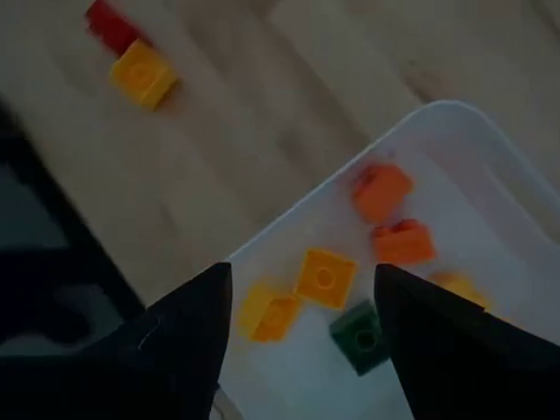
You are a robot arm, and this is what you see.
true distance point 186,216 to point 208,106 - 8 cm.
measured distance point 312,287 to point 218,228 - 8 cm.
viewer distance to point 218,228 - 27 cm.
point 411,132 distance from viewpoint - 25 cm.
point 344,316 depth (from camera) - 25 cm.
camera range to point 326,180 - 25 cm.
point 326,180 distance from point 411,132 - 6 cm.
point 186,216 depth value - 27 cm.
